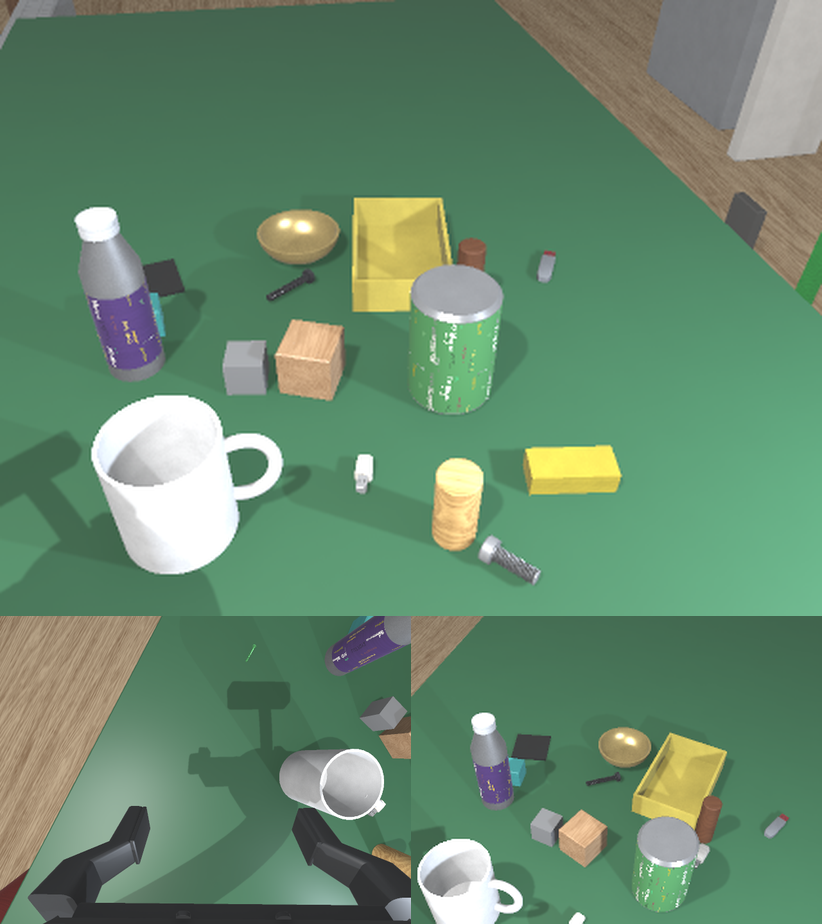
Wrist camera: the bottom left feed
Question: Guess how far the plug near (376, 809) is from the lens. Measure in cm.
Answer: I'd say 34.0 cm.

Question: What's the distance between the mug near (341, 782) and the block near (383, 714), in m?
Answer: approx 0.116 m

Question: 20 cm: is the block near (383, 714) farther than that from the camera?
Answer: yep

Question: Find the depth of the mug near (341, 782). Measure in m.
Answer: Maybe 0.300 m.

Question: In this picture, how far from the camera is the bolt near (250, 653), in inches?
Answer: It's about 11.7 in away.

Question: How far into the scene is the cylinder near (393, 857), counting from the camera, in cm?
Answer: The camera is 32.2 cm from the cylinder near (393, 857).

